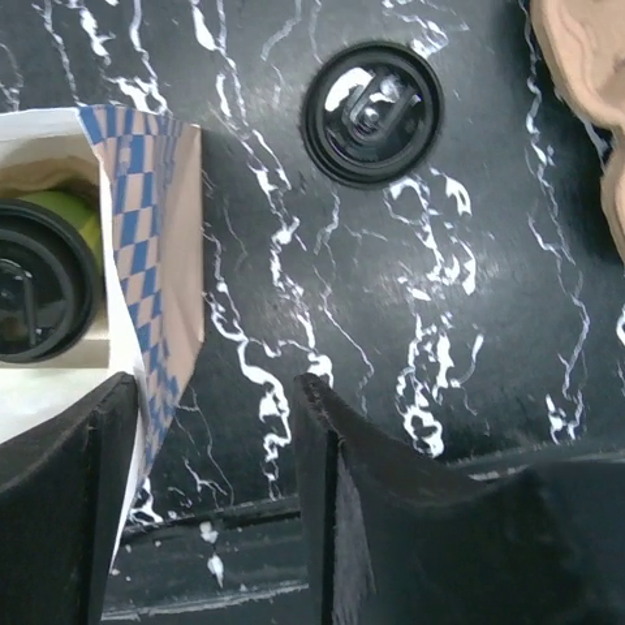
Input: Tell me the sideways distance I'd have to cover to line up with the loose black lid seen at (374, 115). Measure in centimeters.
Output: right by 9.3 cm
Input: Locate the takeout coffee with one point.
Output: (12, 275)
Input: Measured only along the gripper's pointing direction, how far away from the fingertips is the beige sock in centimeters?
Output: not in view
